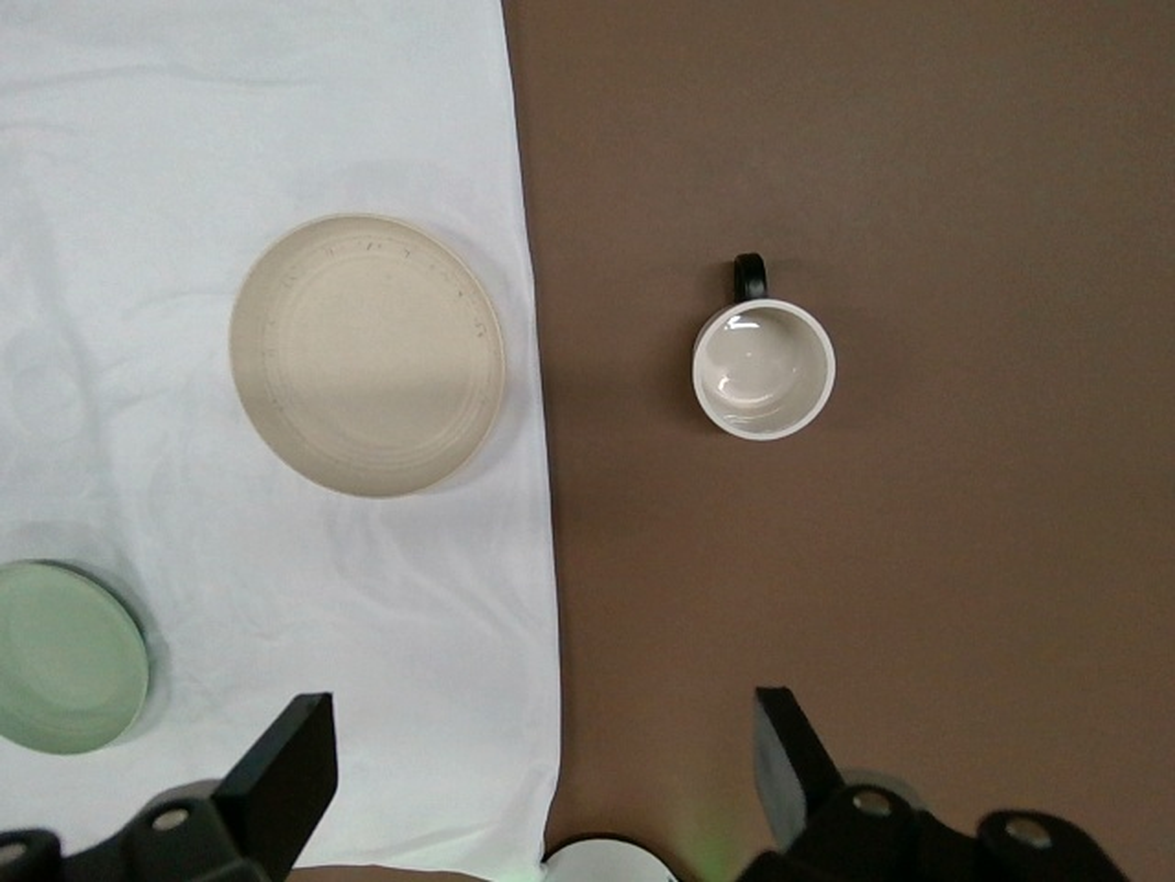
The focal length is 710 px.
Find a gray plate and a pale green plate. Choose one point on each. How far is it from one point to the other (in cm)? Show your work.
Gray plate: at (368, 355), depth ≈ 57.6 cm
Pale green plate: at (65, 656), depth ≈ 67.3 cm
Difference across the image ≈ 42.4 cm
Depth difference = 67.3 - 57.6 = 9.7 cm
Straight-line distance = √(difference across the image² + depth difference²) = √(42.4² + 9.7²) = 43.5 cm
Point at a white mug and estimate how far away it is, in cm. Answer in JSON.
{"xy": [762, 370], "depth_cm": 55.9}
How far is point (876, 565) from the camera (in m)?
0.589
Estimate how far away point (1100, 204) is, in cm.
51.0
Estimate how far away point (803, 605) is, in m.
0.604
